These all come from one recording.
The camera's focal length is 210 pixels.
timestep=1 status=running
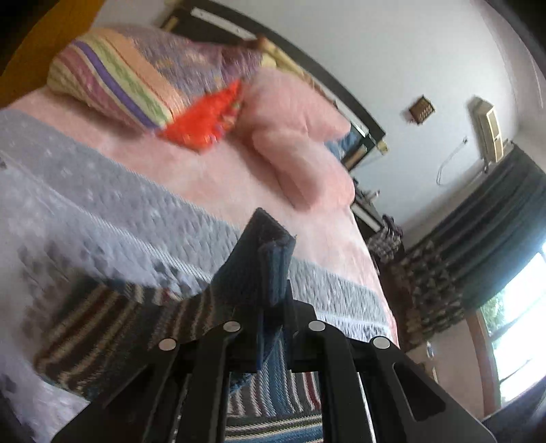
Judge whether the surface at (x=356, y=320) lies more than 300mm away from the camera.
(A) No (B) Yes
B
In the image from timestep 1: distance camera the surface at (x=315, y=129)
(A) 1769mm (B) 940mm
B
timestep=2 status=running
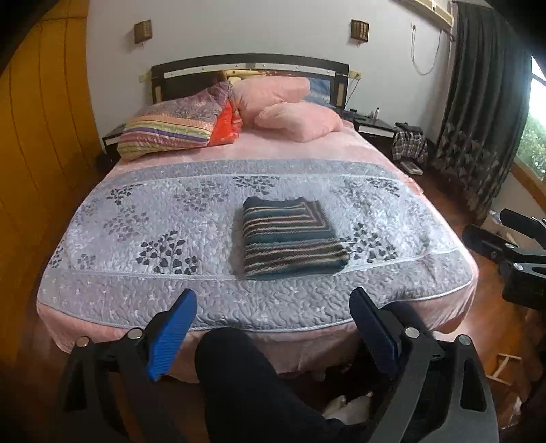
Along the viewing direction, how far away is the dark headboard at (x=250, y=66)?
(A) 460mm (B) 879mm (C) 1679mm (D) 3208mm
C
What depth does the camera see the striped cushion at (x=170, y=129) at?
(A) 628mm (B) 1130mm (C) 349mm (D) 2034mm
B
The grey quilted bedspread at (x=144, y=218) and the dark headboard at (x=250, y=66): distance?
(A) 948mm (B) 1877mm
B
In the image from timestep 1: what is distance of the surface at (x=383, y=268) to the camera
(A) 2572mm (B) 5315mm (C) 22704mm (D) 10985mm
A
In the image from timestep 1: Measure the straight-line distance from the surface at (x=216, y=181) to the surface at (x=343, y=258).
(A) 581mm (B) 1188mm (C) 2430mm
A
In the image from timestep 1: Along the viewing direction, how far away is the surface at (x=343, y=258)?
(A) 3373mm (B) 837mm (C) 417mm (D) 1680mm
B
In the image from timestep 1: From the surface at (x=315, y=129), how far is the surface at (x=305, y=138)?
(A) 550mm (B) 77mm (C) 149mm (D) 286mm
C
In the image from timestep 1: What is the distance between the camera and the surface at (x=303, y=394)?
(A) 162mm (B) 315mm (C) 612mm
B
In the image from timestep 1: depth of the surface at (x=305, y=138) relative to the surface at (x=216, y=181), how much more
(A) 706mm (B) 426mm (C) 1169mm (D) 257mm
D
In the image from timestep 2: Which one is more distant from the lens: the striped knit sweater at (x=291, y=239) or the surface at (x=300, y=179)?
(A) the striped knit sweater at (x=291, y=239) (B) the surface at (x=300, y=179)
B
